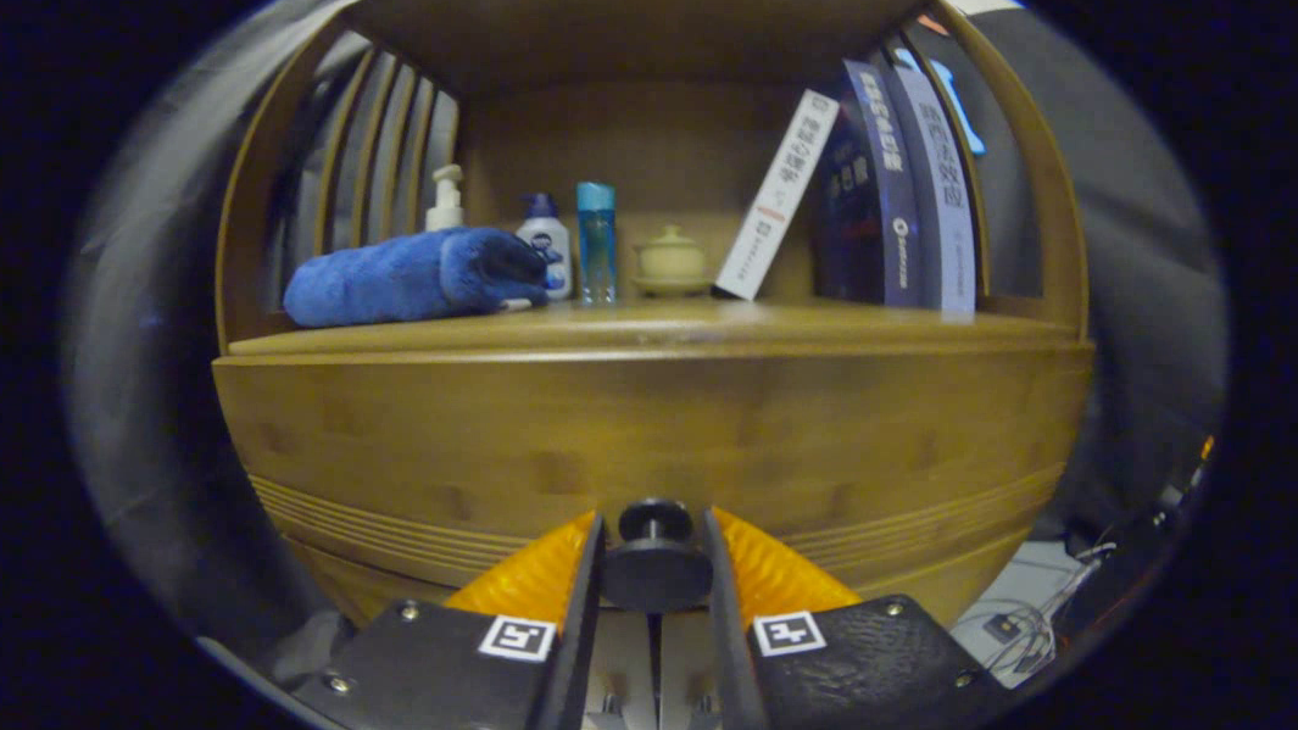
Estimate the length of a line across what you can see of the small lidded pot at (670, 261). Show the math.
True span ~ 6.6 cm
Edges: (638, 262), (706, 259)
Span in the image = sqrt((706 - 638)**2 + (262 - 259)**2) = 68 px
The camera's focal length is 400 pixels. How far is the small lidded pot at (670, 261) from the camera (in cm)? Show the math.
Depth = focal length * true span / span in the image = 400 * 6.6 / 68 = 38.8 cm
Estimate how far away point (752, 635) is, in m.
0.065
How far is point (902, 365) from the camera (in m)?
0.134
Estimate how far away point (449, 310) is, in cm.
20.2
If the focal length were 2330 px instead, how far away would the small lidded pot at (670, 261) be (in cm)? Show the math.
Depth = focal length * true span / span in the image = 2330 * 6.6 / 68 = 226.1 cm
